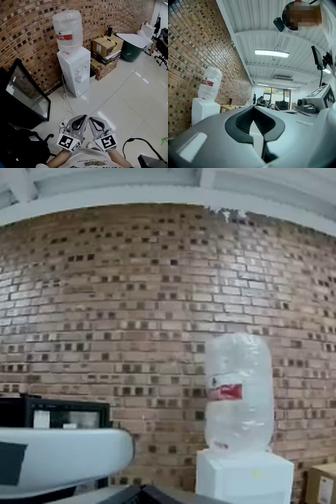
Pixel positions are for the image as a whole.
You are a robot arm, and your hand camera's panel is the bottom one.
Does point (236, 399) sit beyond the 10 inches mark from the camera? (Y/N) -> Y
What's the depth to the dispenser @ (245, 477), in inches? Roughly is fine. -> Its depth is about 21 inches.
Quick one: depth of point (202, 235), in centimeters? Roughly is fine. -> Close to 137 centimeters.
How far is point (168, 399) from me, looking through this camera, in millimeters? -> It's roughly 994 millimeters from the lens.
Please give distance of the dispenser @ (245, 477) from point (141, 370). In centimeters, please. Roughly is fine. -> I get 69 centimeters.
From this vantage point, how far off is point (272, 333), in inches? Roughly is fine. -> Looks like 46 inches.
